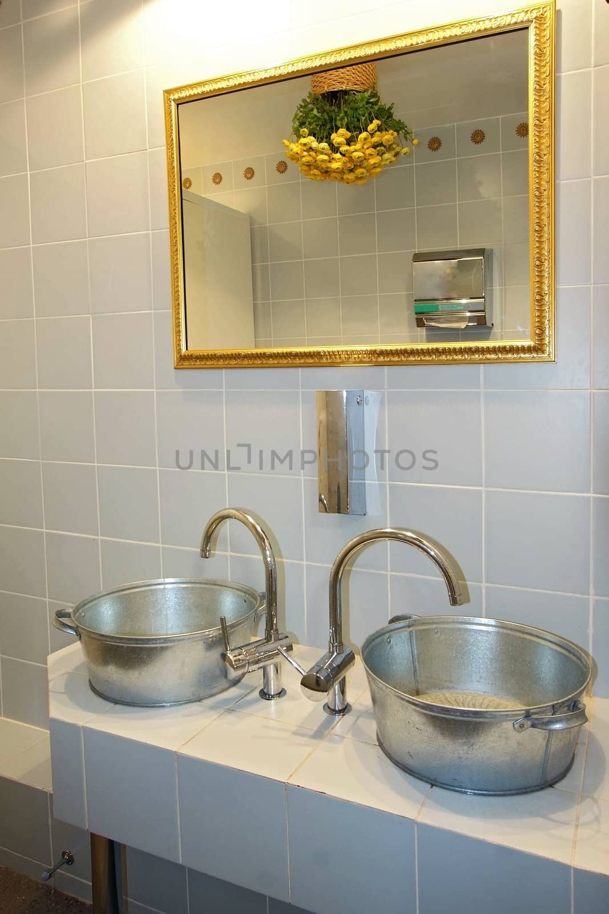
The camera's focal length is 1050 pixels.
400 cm: is the chrome wall-mounted soap dispenser at pixel [342, 452] farther than that from the camera? Yes or no? no
Now find how far the mirror glass at pixel [363, 204] is from the chrome wall-mounted soap dispenser at pixel [342, 452]. Use cm. Round it. 43 cm
Depth of the mirror glass from the viewer? Use cm. Round it. 182 cm
What distance separates the surface at [501, 64] from the camera? Use cm. Round it. 169 cm
